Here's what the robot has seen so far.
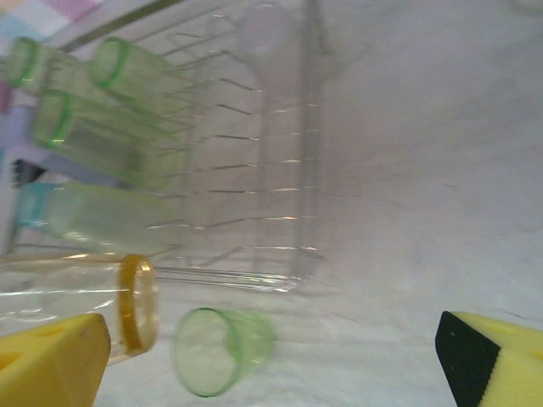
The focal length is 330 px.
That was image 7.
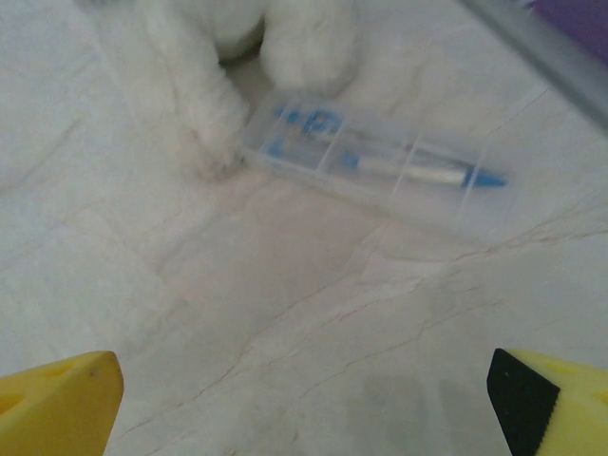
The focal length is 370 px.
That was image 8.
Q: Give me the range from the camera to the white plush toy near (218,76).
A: It's 17.1 centimeters away.
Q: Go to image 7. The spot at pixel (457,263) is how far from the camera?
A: Around 27.9 centimeters.
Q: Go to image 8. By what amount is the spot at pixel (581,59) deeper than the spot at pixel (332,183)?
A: About 3.2 centimeters further away.
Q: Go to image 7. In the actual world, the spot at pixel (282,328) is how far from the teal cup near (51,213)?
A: About 26.1 centimeters, straight-line.
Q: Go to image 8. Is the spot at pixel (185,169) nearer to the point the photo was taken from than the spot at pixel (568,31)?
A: yes
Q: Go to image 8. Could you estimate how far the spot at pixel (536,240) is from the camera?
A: The spot at pixel (536,240) sits about 14.9 centimeters away.
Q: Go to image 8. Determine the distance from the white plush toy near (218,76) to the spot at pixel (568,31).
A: My estimate is 23.3 centimeters.
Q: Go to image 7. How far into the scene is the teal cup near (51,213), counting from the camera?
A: Looks like 33.3 centimeters.
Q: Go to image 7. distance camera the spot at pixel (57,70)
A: Roughly 40.0 centimeters.
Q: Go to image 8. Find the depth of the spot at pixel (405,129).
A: That's 17.4 centimeters.
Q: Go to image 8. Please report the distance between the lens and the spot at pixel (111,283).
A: 17.9 centimeters from the camera.
